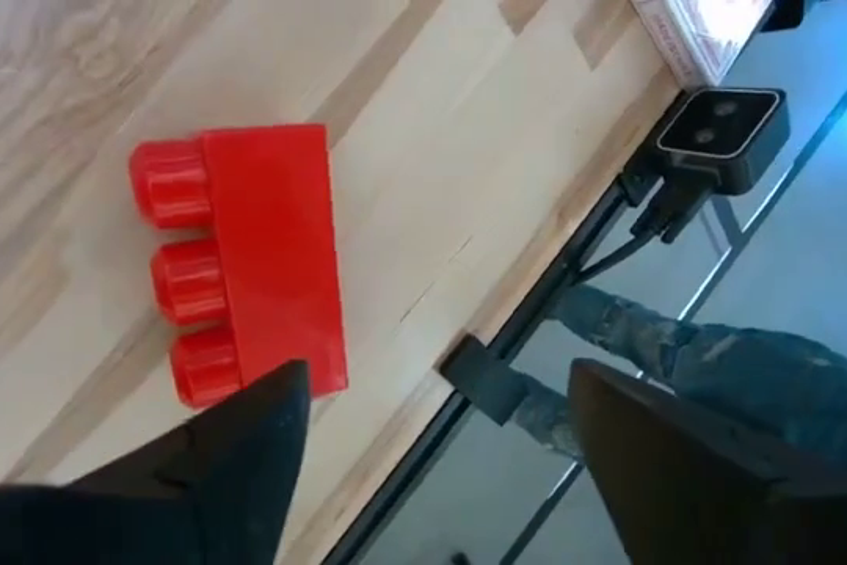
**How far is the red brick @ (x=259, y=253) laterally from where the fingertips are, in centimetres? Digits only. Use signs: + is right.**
-5.5

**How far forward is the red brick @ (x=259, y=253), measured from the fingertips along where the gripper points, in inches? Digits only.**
2.3

